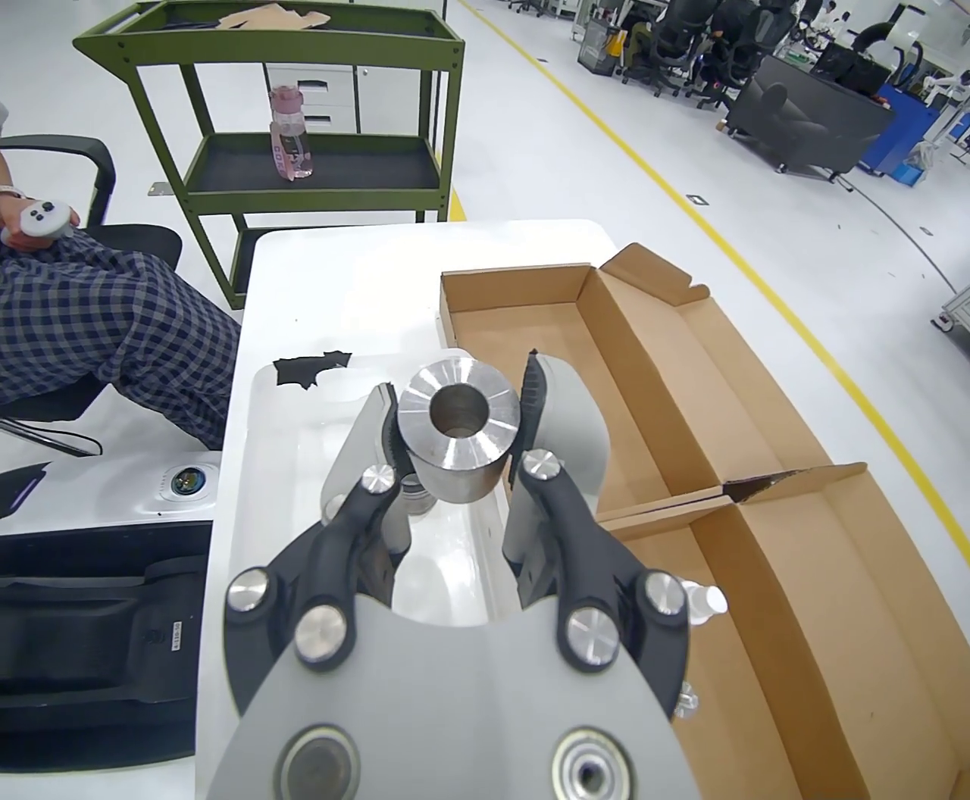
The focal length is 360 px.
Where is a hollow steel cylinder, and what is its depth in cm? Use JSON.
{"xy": [455, 455], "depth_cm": 10.5}
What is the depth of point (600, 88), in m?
3.11
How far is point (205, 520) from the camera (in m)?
0.55
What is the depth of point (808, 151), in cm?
229.8
